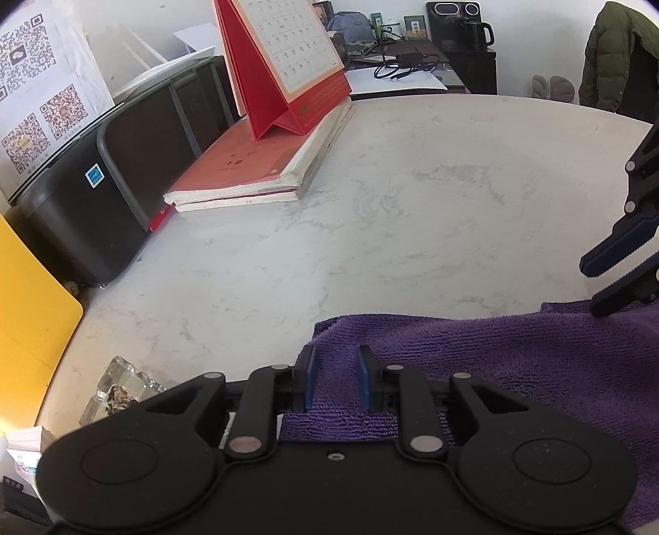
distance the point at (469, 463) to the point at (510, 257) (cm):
17.8
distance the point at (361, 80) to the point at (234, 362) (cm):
68.9
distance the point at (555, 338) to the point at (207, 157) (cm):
41.1
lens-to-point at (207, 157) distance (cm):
35.4
